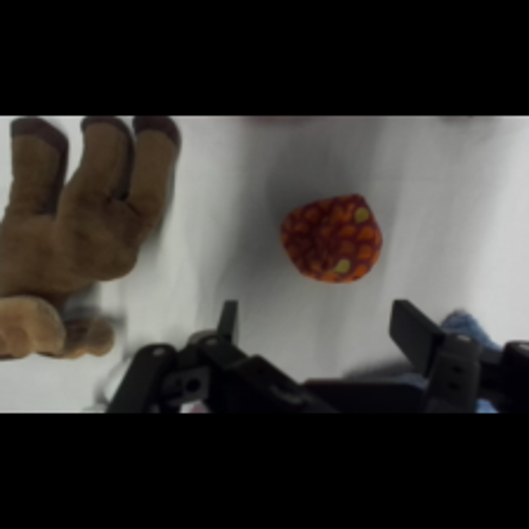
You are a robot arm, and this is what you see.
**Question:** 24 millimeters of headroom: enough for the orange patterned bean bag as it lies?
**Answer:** no

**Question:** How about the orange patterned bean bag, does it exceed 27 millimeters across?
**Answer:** yes

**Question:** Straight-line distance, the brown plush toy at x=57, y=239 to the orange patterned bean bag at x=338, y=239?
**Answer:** 185 millimeters

